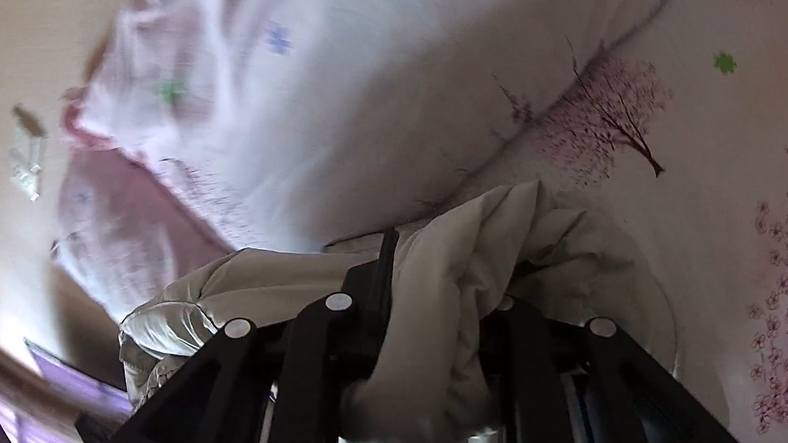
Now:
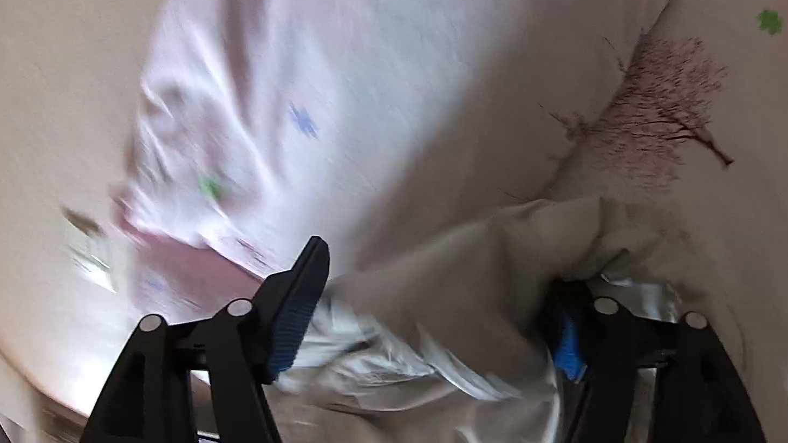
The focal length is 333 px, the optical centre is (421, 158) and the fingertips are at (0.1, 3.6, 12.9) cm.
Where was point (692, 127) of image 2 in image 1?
[632, 135]
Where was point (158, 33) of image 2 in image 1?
out of view
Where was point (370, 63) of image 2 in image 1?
out of view
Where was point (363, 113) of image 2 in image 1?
[337, 40]
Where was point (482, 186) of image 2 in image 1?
[426, 141]
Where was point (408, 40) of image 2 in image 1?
out of view
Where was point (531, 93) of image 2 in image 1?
[489, 64]
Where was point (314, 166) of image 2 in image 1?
[276, 84]
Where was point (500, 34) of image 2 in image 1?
[477, 6]
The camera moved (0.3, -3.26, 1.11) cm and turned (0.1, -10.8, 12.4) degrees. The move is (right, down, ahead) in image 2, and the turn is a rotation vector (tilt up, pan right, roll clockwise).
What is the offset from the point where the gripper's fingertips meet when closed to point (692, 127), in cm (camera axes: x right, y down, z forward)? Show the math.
Same point in image 1: (632, 135)
Lens distortion: too large to triangulate
Depth ≈ 16.7 cm
Right of the camera ≈ 18.1 cm
Down from the camera ≈ -2.1 cm
From the fingertips = (right, down, depth) - fingertips = (18.1, -2.1, 16.7) - (0.1, 3.6, 12.9) = (18.0, -5.7, 3.8) cm
Between the fingers? no
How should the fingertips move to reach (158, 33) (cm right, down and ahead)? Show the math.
Same point in image 1: out of view, so can't triangulate
Depth ≈ 14.0 cm
Right of the camera ≈ -15.4 cm
Down from the camera ≈ -7.4 cm
From the fingertips = (right, down, depth) - fingertips = (-15.4, -7.4, 14.0) - (0.1, 3.6, 12.9) = (-15.5, -11.0, 1.1) cm
Between the fingers? no
